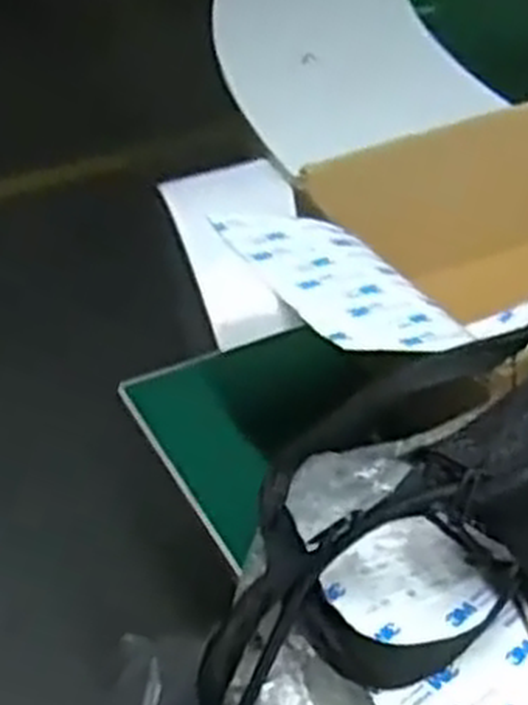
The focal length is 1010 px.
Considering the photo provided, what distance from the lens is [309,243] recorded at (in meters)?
0.473

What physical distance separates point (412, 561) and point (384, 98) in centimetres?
63.7

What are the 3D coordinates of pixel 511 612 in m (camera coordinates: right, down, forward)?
(0.092, 0.096, 0.358)

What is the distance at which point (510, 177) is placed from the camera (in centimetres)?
63.3

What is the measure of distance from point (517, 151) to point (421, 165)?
0.227 feet

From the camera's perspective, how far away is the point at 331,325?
403 millimetres

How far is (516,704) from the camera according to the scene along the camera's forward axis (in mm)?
327

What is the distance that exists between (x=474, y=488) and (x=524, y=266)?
0.335 m

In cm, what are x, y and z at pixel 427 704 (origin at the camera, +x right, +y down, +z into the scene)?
(5.6, 12.1, 33.1)

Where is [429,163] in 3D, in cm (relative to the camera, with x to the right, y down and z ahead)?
(9.8, -10.8, 60.6)

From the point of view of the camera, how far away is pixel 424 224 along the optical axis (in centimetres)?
61.8

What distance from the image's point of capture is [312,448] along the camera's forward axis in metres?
0.426

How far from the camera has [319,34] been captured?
995mm

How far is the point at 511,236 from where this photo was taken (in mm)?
648

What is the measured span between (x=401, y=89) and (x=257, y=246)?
542 millimetres

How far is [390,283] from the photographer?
45.6 cm
